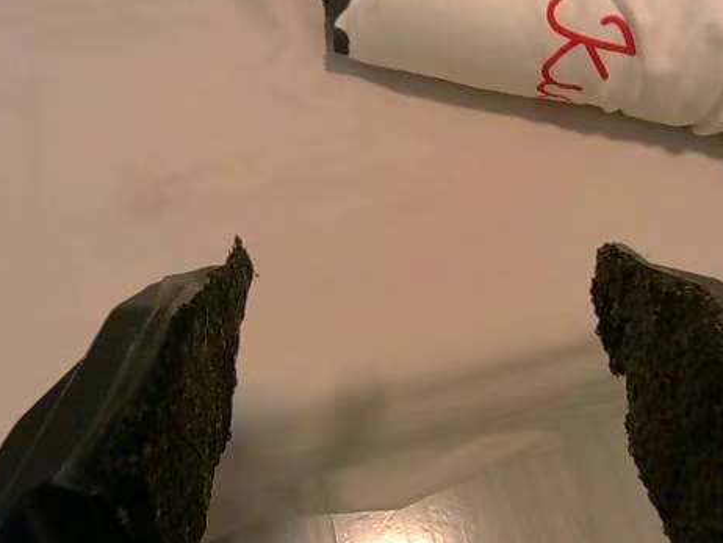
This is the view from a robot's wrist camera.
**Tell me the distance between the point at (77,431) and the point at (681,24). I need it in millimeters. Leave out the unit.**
309

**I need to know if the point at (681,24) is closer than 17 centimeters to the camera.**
no

